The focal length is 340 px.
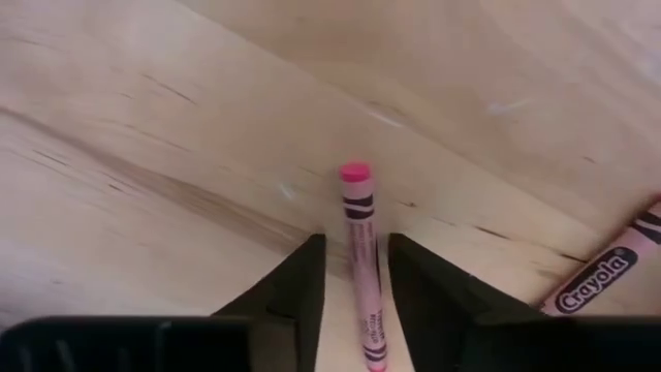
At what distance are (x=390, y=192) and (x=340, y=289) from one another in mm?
39

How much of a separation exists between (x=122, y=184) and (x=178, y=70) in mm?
38

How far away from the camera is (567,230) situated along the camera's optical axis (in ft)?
0.344

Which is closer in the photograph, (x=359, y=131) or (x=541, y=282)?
(x=359, y=131)

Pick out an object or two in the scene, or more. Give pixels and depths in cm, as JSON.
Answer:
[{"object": "pink paper-wrapped crayon", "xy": [360, 259], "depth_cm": 10.8}]

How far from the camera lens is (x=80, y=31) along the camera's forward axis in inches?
3.19

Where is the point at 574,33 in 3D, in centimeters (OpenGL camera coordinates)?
(6.1, 3.8, -8.2)

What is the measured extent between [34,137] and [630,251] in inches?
7.07

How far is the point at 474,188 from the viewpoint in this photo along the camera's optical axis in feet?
0.323

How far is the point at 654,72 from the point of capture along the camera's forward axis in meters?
0.086

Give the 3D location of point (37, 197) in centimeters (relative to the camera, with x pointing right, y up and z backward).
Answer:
(-8.7, -0.3, -9.9)

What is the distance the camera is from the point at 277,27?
81 millimetres

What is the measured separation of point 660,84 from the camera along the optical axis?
0.087 m

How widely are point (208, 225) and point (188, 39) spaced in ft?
0.173

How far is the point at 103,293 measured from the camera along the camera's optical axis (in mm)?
114

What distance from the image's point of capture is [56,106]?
8.8 centimetres

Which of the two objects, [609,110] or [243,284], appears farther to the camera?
[243,284]
